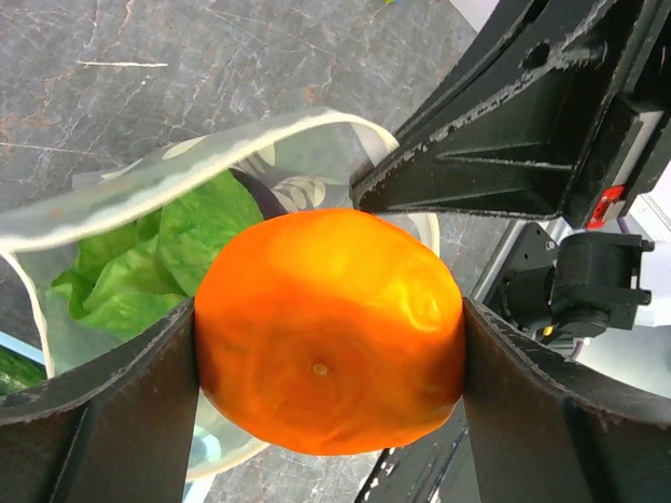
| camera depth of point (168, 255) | 22 centimeters |
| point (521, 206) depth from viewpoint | 18 centimeters |
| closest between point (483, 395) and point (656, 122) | Point (483, 395) |
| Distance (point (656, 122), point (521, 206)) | 5 centimeters |
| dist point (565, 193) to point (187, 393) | 15 centimeters |
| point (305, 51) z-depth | 47 centimeters |
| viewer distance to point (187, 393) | 11 centimeters |
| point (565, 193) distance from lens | 17 centimeters |
